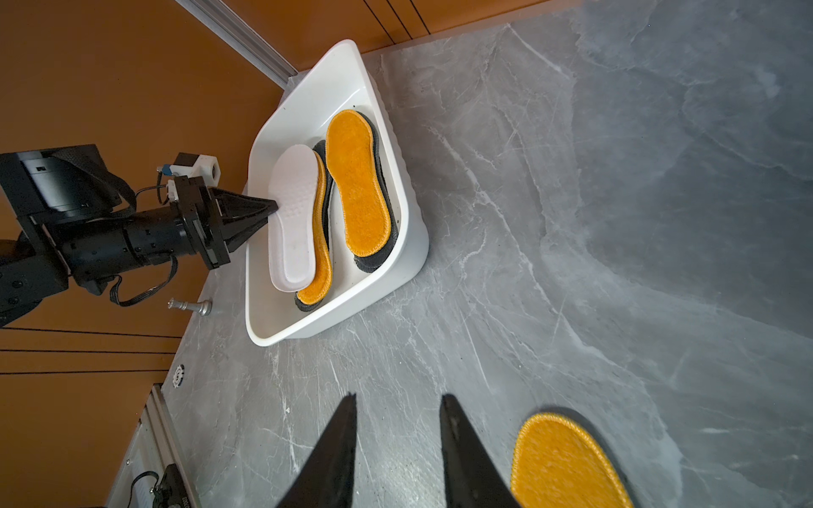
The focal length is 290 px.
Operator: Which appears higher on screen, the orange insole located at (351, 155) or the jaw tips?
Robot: the orange insole located at (351, 155)
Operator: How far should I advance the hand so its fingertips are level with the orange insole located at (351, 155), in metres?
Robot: roughly 0.335 metres
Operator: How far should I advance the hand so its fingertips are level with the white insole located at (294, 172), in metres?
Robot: roughly 0.374 metres
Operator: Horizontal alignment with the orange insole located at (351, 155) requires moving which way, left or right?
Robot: left
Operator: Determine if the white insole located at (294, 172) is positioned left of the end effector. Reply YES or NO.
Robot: YES
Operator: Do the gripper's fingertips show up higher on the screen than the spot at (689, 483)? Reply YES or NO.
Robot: YES
